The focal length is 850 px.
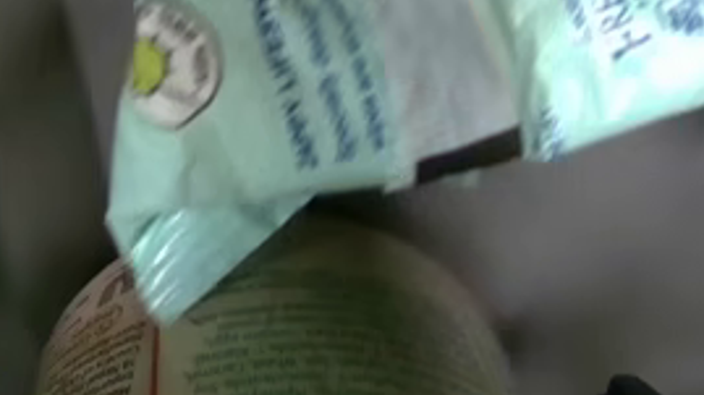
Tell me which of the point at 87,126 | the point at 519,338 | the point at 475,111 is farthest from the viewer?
the point at 519,338

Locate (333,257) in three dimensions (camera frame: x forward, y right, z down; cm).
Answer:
(9.3, -0.2, 0.6)

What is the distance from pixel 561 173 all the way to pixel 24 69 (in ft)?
0.234

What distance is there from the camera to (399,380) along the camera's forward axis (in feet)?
0.253

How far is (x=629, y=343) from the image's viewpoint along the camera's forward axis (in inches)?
5.13

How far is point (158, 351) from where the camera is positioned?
81 millimetres

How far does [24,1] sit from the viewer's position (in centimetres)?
9.9

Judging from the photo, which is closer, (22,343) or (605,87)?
(605,87)

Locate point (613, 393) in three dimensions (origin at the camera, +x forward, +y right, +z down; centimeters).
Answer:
(8.7, 2.6, 1.9)

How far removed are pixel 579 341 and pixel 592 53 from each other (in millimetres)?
64

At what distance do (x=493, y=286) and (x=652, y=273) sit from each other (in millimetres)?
23

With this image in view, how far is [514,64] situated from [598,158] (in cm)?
4.4

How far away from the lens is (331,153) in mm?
74

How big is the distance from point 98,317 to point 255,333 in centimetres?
2.1

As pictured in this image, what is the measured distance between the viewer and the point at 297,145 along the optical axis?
0.073 meters

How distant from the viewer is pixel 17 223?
0.112 meters

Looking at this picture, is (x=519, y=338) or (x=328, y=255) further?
(x=519, y=338)

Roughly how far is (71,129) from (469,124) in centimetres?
5.6

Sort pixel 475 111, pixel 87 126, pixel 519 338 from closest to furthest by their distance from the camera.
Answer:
1. pixel 475 111
2. pixel 87 126
3. pixel 519 338

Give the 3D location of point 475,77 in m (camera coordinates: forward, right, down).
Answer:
(0.076, 0.011, -0.011)

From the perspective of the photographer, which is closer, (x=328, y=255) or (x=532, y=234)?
(x=328, y=255)

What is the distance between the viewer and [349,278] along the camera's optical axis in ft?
0.297

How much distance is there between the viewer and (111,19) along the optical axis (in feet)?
0.332
